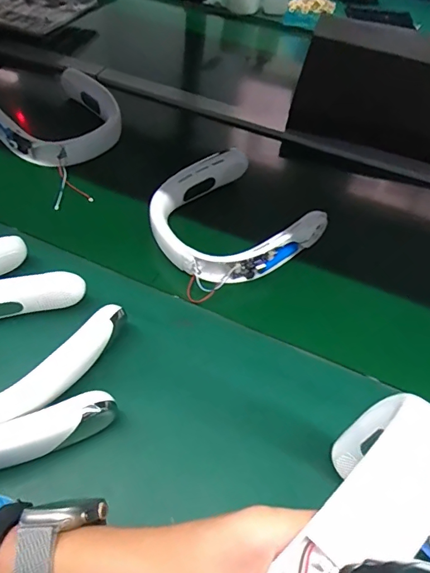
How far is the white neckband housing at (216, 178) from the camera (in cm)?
59.9
